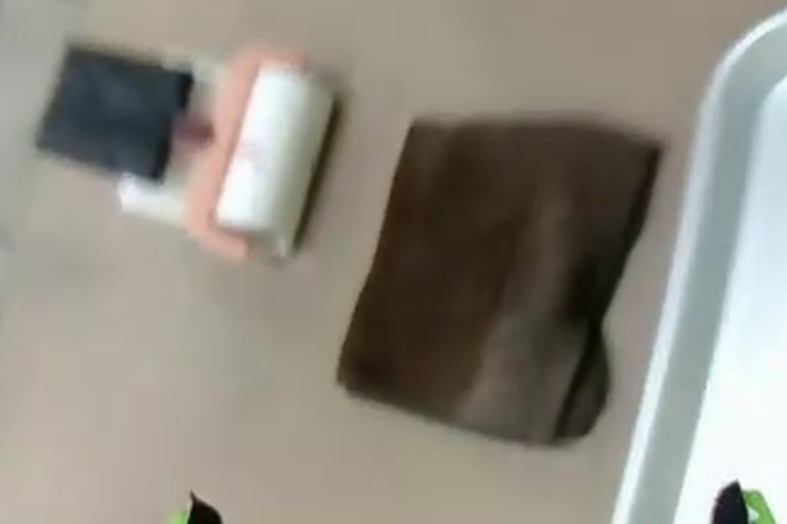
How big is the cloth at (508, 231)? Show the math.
Actual size ≈ 15.7 cm
Opposite edges: (461, 425), (536, 122)
Apparent size = √((536 − 461)² + (425 − 122)²) = 312 px
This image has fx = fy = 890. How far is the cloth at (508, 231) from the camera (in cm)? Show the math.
Distance from the camera = focal length × actual size ÷ apparent size = 890 × 15.7 ÷ 312 = 44.8 cm
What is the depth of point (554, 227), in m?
0.419
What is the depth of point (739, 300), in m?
0.364
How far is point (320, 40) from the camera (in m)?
0.610
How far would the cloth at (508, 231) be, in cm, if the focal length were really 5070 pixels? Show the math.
Distance from the camera = focal length × actual size ÷ apparent size = 5070 × 15.7 ÷ 312 = 255.1 cm
